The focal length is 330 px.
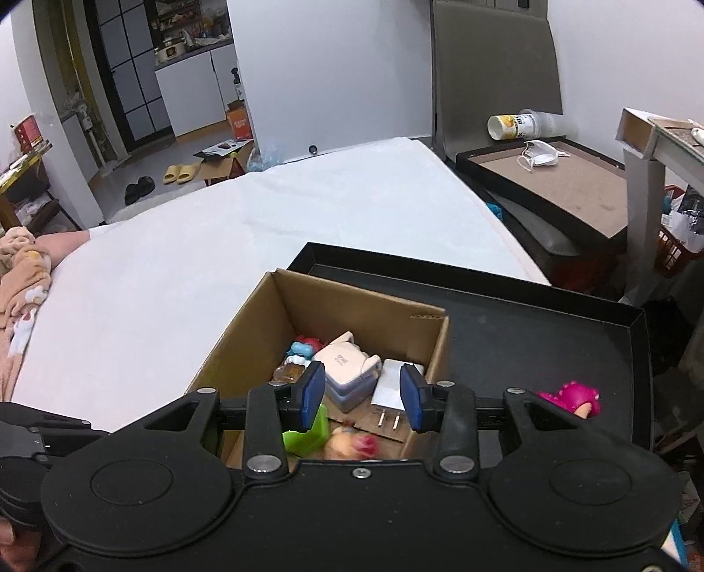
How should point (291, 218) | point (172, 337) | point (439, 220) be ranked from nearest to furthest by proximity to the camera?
1. point (172, 337)
2. point (439, 220)
3. point (291, 218)

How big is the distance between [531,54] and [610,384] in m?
0.860

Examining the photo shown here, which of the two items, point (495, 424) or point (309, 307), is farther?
point (309, 307)

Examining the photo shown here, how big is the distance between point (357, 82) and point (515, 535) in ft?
5.554

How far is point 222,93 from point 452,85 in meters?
2.313

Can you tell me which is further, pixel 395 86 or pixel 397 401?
pixel 395 86

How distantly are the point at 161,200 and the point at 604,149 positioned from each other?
204.3 centimetres

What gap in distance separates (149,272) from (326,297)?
1.272 ft

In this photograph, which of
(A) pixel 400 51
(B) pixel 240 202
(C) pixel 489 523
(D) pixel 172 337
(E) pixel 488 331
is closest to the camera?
(C) pixel 489 523

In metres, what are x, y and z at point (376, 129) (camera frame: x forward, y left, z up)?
(1.570, -0.077, 0.844)

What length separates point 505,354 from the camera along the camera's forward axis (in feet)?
1.001

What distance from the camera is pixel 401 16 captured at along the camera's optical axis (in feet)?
3.749

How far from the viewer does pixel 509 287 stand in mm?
333

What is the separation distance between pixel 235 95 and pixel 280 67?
4.292ft

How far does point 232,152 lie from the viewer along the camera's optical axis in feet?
4.719

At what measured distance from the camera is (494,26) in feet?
1.913

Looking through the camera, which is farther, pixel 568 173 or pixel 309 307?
pixel 568 173

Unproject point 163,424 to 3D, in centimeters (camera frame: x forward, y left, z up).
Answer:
(7.0, 5.3, -3.6)

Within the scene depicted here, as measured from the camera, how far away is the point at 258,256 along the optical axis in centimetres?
45.9

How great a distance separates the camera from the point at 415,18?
115.9cm

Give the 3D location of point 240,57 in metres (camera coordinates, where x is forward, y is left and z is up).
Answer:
(1.132, 0.554, 1.058)

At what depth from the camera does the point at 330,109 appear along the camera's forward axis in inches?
56.74

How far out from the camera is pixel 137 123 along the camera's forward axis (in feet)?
7.923
